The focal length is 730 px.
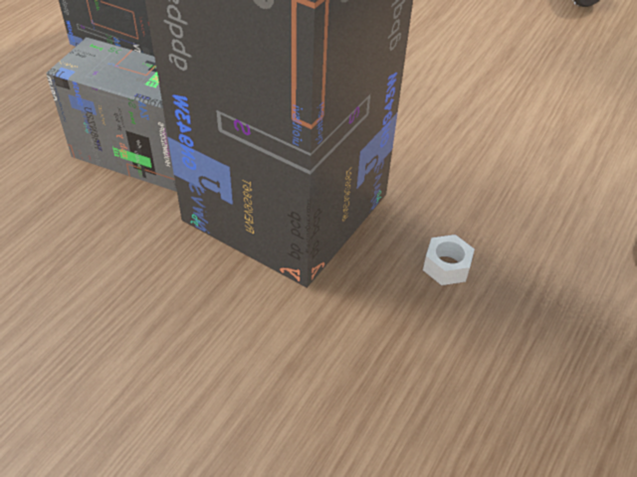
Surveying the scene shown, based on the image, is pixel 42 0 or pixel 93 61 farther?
pixel 42 0

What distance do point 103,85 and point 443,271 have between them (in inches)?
6.71

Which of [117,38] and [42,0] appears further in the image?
[42,0]

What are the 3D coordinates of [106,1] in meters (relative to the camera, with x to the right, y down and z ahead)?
(-0.114, -0.128, 0.391)

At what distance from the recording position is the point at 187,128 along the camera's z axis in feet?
0.949

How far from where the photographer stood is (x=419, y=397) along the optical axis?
28.2 centimetres

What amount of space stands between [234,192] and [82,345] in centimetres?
8.7

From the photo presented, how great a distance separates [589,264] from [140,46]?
26.2 cm

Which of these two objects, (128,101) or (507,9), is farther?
(507,9)

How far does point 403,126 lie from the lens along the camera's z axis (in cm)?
39.1

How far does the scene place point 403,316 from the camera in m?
0.308

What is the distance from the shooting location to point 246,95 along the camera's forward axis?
0.841ft

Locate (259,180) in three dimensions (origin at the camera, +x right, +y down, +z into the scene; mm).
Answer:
(-23, -23, 284)

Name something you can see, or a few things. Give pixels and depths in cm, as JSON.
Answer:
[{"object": "box", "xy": [113, 110], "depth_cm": 32.8}]

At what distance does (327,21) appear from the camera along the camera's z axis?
0.225 meters

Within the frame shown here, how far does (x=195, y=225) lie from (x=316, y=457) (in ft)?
0.407

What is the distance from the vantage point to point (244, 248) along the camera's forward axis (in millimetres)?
324

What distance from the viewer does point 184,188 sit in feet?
1.048
